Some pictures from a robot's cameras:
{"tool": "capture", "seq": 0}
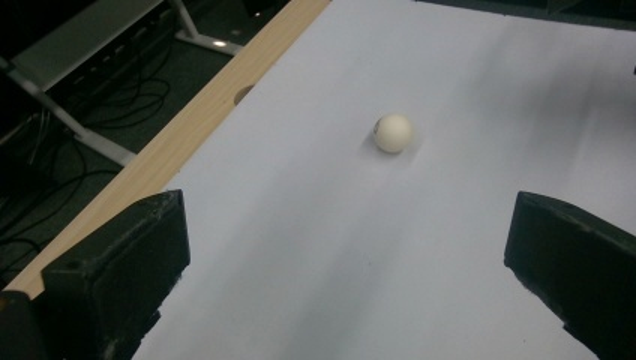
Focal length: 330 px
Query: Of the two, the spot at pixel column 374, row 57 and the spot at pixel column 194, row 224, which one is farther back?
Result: The spot at pixel column 374, row 57
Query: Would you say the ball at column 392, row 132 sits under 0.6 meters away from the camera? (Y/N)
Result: Y
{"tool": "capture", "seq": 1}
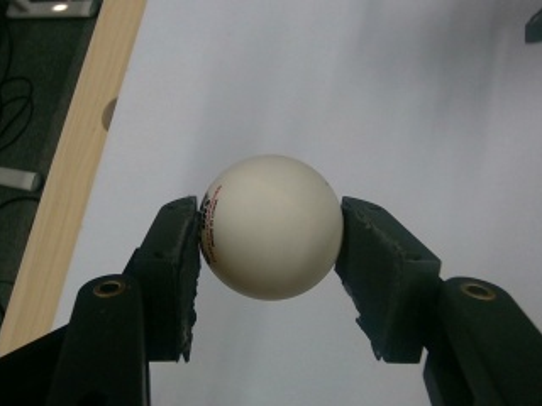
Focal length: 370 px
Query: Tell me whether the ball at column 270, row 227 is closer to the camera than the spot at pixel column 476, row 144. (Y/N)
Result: Y
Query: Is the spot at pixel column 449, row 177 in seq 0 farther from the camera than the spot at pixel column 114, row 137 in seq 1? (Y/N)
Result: N
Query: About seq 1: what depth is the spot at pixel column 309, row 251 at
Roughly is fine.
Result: 0.08 meters
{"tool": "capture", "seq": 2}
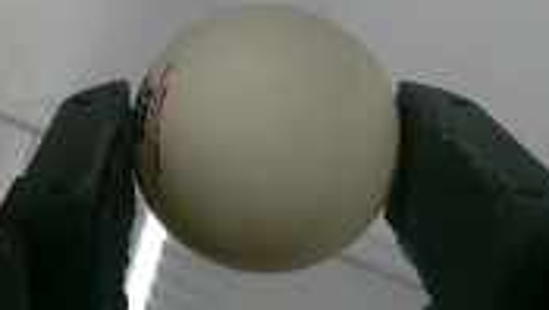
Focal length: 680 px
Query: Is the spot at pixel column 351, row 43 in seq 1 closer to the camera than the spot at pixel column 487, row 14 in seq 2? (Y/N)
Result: N
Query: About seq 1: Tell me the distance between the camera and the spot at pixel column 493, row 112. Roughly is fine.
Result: 0.33 meters
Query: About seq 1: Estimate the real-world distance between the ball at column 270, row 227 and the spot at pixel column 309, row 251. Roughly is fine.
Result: 0.01 meters
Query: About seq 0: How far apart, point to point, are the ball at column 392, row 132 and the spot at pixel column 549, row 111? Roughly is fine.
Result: 0.18 meters
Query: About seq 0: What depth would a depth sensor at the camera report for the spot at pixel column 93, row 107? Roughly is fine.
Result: 1.58 meters
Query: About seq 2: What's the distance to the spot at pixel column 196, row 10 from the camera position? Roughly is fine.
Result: 0.33 meters
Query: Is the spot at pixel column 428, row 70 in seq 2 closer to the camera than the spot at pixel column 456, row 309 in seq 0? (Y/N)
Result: N
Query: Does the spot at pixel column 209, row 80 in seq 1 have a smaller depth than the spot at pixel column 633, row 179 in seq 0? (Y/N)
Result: N
